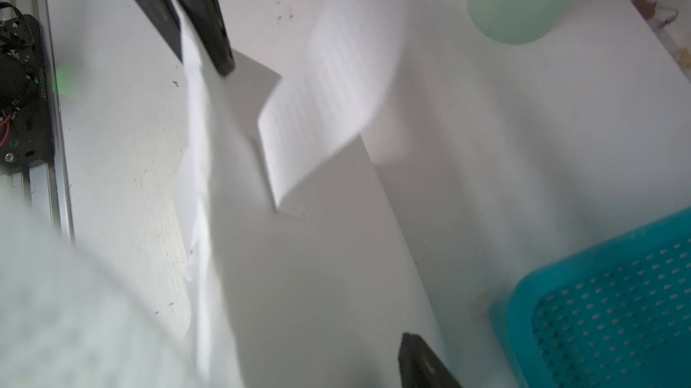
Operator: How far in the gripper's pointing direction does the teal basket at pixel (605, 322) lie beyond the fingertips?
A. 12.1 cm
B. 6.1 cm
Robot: A
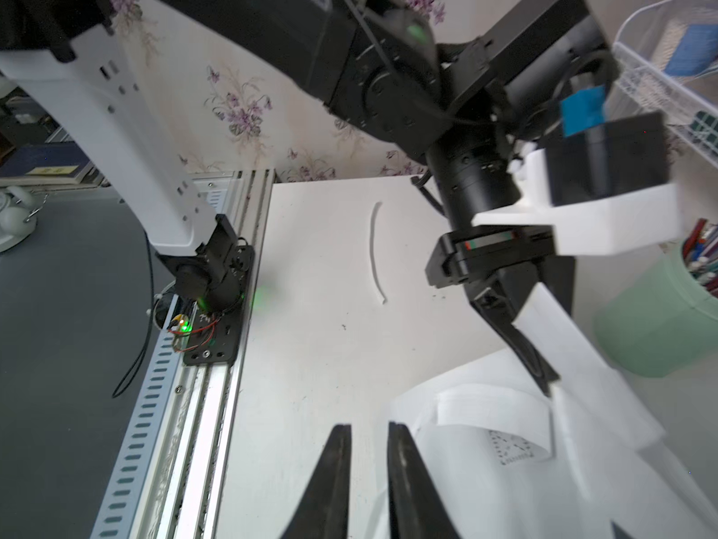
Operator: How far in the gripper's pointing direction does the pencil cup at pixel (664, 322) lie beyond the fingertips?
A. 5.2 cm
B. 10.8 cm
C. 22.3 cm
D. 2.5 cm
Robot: C
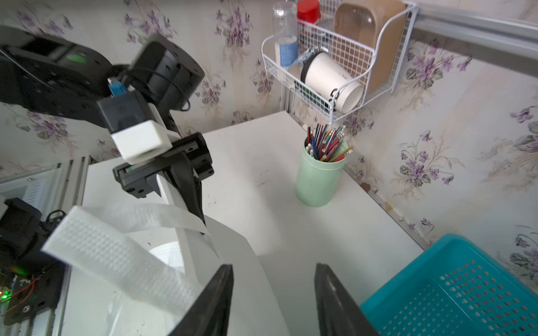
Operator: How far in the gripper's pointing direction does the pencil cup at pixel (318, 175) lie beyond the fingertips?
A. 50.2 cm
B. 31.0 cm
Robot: B
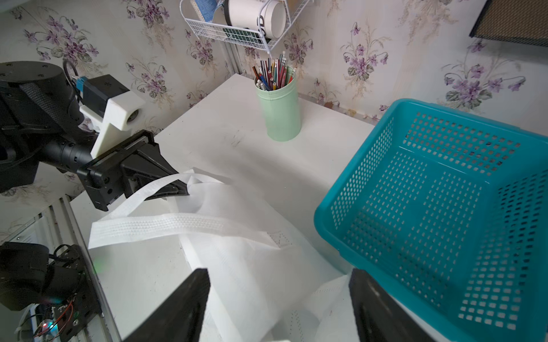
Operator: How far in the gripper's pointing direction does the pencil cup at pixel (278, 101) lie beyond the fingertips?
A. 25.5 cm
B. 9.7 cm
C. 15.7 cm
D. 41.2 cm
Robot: D
